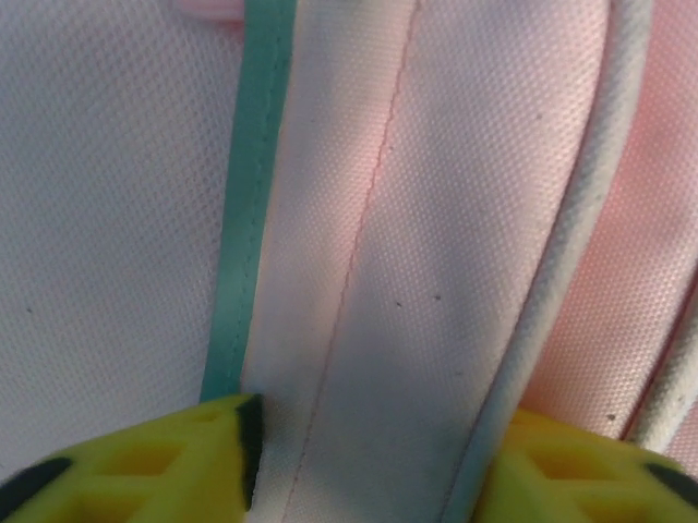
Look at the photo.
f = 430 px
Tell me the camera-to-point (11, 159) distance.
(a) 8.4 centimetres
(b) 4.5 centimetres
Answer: (a) 8.4 centimetres
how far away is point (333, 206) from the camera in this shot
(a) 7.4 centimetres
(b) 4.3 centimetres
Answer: (a) 7.4 centimetres
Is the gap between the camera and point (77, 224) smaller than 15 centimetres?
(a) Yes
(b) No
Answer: (a) Yes
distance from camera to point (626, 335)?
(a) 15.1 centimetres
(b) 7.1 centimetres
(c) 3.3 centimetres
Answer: (b) 7.1 centimetres
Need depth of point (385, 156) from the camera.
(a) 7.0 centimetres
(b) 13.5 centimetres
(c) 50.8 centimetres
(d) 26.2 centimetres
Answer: (a) 7.0 centimetres
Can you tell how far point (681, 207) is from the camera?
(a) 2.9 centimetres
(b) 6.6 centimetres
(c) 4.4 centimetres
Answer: (b) 6.6 centimetres
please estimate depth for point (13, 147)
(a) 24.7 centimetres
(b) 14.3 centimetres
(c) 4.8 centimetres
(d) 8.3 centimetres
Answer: (d) 8.3 centimetres
